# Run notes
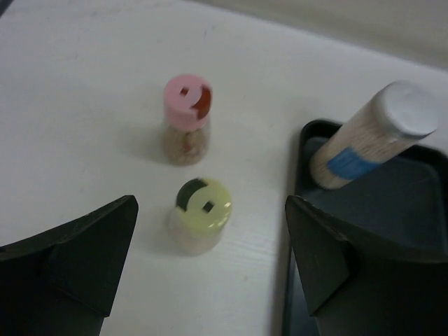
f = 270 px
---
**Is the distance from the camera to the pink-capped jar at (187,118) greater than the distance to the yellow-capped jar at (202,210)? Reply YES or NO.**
YES

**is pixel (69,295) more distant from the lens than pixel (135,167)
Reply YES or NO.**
NO

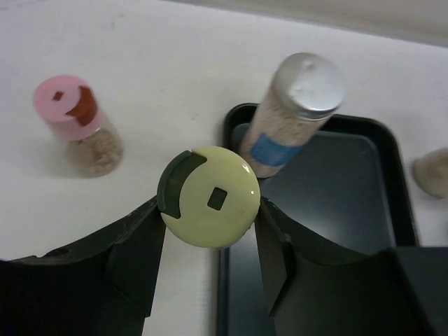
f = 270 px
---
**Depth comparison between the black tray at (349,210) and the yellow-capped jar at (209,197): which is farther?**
Of the black tray at (349,210) and the yellow-capped jar at (209,197), the one with the larger depth is the black tray.

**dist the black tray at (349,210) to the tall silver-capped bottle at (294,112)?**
The black tray at (349,210) and the tall silver-capped bottle at (294,112) are 19.4 centimeters apart.

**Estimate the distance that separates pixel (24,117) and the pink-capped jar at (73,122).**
Measured in 3D, the distance from pixel (24,117) to the pink-capped jar at (73,122) is 15.6 centimeters.

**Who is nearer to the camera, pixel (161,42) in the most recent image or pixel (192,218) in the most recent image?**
Looking at pixel (161,42) in the most recent image and pixel (192,218) in the most recent image, what sits nearer the lens is pixel (192,218) in the most recent image.

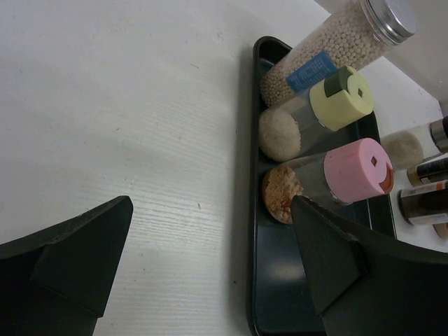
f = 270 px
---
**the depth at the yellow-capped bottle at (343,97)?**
In this image, the depth of the yellow-capped bottle at (343,97) is roughly 22.1 centimeters.

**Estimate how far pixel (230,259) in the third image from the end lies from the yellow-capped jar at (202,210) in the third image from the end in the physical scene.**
The Euclidean distance from the yellow-capped jar at (202,210) in the third image from the end to pixel (230,259) in the third image from the end measures 12.0 centimeters.

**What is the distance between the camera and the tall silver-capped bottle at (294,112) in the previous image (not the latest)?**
The estimated depth of the tall silver-capped bottle at (294,112) in the previous image (not the latest) from the camera is 21.4 centimeters.

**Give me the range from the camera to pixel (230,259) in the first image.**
The range from the camera to pixel (230,259) in the first image is 31.6 centimeters.

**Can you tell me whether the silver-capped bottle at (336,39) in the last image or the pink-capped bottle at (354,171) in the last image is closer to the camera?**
Of the silver-capped bottle at (336,39) in the last image and the pink-capped bottle at (354,171) in the last image, nearest the camera position is the pink-capped bottle.

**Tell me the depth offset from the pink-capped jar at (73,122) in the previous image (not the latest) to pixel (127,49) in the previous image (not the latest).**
The range offset of pixel (127,49) in the previous image (not the latest) beyond the pink-capped jar at (73,122) in the previous image (not the latest) is 16.0 centimeters.

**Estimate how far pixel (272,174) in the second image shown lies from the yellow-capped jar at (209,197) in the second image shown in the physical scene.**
Pixel (272,174) in the second image shown lies at a distance from the yellow-capped jar at (209,197) in the second image shown of about 22.1 centimeters.

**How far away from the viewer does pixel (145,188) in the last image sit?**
Pixel (145,188) in the last image sits 22.1 centimeters from the camera.

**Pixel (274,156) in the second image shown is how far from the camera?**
Pixel (274,156) in the second image shown has a depth from the camera of 28.1 centimeters.

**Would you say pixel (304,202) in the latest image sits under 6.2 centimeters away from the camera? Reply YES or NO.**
NO

